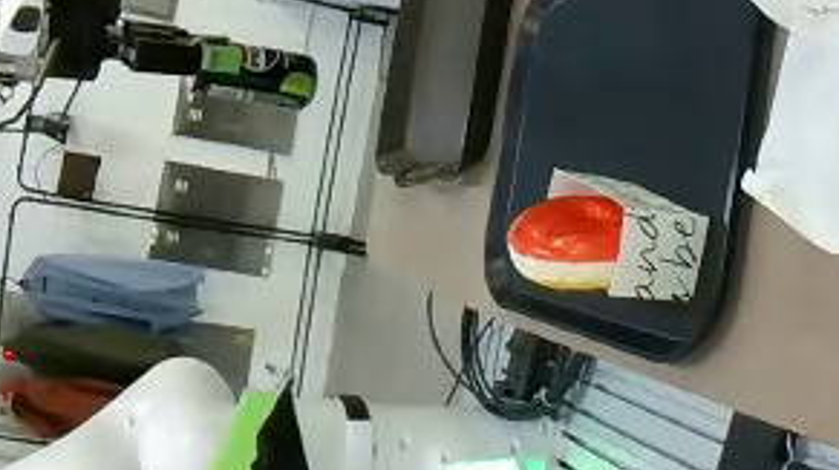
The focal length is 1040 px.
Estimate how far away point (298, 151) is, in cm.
425.2
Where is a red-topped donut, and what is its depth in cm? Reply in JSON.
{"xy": [563, 243], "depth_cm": 59.6}
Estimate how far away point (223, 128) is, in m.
4.139
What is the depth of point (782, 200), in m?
0.477
